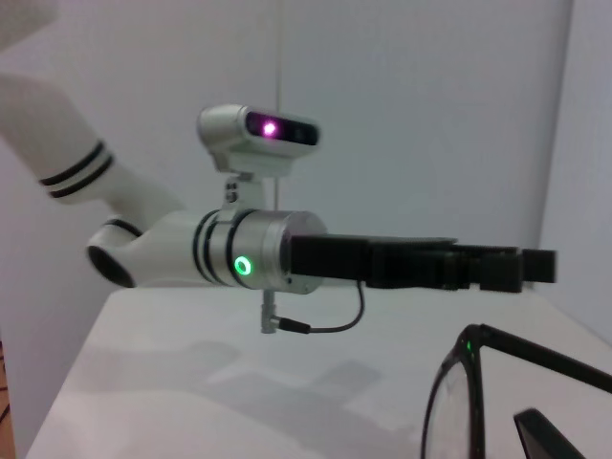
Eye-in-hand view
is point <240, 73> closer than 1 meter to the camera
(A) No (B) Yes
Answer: B
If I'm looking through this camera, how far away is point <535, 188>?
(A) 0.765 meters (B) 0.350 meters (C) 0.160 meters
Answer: A
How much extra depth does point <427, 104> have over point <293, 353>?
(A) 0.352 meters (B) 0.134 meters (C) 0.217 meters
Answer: B
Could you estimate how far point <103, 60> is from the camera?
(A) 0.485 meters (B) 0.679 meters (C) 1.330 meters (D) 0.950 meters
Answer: B
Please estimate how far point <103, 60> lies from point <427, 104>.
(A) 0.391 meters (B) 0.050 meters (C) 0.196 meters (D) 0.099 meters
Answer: A
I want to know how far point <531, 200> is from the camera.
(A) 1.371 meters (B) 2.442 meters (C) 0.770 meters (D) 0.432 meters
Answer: C
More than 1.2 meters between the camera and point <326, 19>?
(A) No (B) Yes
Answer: A
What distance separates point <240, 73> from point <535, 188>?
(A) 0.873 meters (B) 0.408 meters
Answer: B
